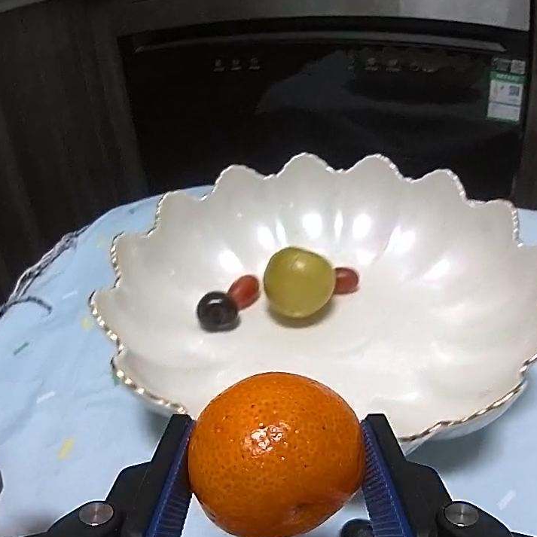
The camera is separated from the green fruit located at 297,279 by 288 mm.
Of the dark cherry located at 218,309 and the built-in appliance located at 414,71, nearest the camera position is the dark cherry.
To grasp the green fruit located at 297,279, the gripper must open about 45 mm.
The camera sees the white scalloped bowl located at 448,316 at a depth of 298 mm.
